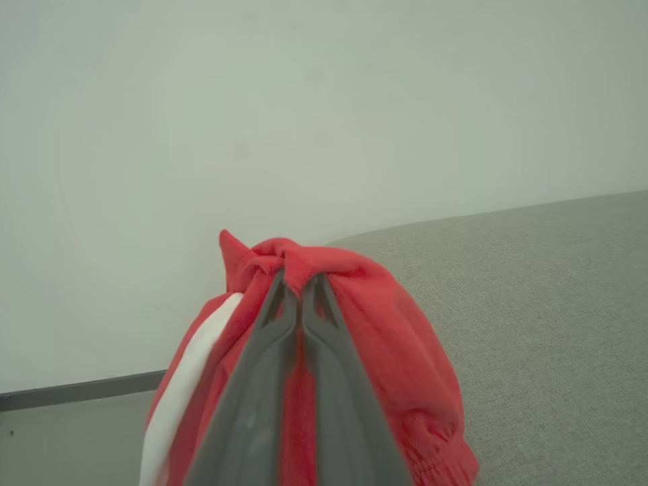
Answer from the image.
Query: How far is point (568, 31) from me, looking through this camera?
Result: Depth: 45 cm.
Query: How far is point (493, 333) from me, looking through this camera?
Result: Depth: 27 cm.
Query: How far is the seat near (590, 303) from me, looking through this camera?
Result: Depth: 29 cm.
